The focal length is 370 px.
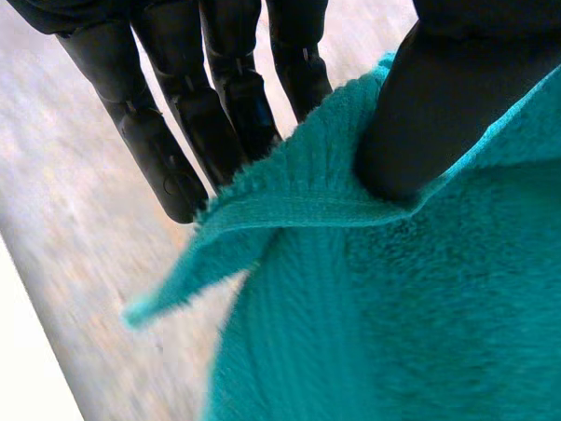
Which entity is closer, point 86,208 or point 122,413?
point 122,413

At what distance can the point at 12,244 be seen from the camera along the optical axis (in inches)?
21.71

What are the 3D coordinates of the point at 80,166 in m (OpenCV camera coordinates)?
(-0.320, -0.071, 0.586)

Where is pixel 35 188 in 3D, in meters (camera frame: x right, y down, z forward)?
(-0.387, -0.035, 0.578)

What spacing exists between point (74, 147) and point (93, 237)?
6.31 inches

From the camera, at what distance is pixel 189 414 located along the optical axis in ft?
1.54

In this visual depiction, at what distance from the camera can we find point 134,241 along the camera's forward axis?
0.54 meters

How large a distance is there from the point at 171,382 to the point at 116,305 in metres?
0.13

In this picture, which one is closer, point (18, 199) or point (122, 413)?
point (122, 413)

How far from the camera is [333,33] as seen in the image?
0.65 metres

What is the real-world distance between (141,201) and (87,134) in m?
0.16

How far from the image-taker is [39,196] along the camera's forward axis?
1.881 ft

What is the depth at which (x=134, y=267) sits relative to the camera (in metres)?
0.53

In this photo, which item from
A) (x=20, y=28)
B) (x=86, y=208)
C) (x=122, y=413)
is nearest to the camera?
(x=122, y=413)

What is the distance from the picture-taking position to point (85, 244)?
21.48 inches

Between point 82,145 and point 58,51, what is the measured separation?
0.20 meters

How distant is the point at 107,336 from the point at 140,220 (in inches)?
6.75

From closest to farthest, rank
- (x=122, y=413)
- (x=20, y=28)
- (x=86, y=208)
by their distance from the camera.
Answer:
(x=122, y=413) < (x=86, y=208) < (x=20, y=28)

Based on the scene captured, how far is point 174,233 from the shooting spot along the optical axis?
545 mm

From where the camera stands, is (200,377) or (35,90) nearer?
(200,377)

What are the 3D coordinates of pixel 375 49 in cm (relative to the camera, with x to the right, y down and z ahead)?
(16.4, -27.8, 63.4)

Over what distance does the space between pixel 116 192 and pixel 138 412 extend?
1.037 feet

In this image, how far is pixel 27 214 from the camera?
1.852 feet
